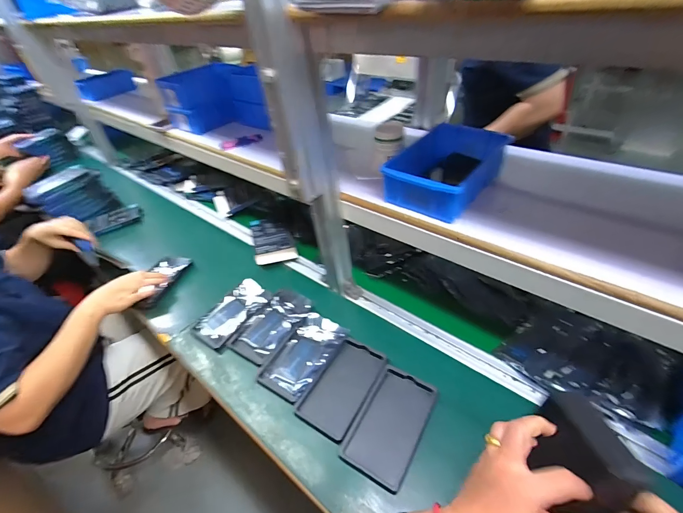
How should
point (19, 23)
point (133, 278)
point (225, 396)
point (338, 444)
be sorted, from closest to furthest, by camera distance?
point (338, 444), point (225, 396), point (133, 278), point (19, 23)

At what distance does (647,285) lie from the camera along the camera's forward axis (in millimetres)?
454

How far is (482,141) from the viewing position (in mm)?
547

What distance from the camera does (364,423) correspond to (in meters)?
0.500

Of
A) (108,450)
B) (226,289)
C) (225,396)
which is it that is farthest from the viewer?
(108,450)

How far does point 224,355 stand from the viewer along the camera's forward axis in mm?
620

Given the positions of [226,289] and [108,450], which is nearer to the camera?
[226,289]

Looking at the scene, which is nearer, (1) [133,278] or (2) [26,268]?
(1) [133,278]

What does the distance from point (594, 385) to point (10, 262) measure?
4.242ft

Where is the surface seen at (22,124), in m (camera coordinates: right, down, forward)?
(-1.507, -0.624, 1.554)

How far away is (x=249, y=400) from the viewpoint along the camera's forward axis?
0.549m

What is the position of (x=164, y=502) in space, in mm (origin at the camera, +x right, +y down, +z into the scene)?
(-596, 829, 1110)

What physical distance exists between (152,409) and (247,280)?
0.676 metres

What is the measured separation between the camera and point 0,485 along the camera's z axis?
0.764 meters

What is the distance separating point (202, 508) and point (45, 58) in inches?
61.87

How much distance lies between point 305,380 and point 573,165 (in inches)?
31.74

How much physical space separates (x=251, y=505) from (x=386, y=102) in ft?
5.506

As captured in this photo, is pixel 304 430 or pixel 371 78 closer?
pixel 304 430

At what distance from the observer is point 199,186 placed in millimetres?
1030

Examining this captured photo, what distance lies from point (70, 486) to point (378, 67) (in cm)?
262.4

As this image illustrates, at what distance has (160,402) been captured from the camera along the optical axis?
107.5 centimetres

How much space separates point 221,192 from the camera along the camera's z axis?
984mm

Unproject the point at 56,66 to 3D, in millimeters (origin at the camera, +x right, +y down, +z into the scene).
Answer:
(-943, -627, 1087)
